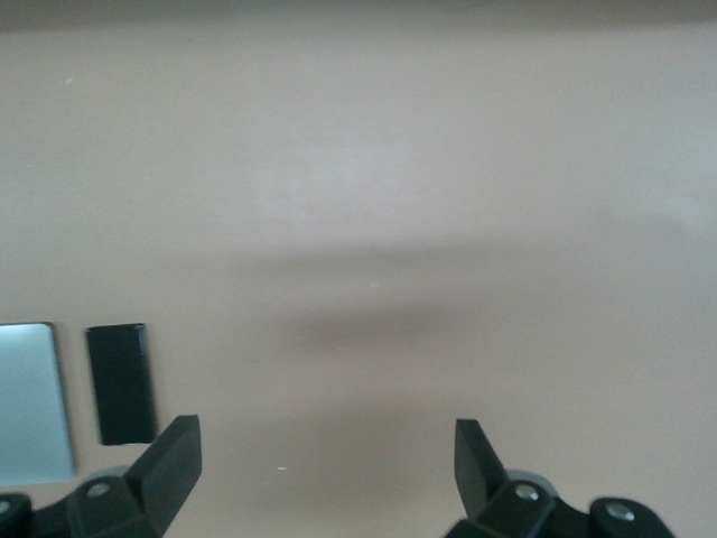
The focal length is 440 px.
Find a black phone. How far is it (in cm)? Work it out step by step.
Pixel: (115, 346)
Endpoints: (114, 325), (129, 443)
Size in the image = sqrt((129 - 114)^2 + (443 - 325)^2) = 119 px
Actual size ≈ 15.8 cm
Distance from the camera = focal length * actual size / size in the image = 440 * 15.8 / 119 = 58.4 cm
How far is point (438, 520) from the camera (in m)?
0.596
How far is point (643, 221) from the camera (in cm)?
55.1
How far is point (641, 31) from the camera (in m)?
0.521
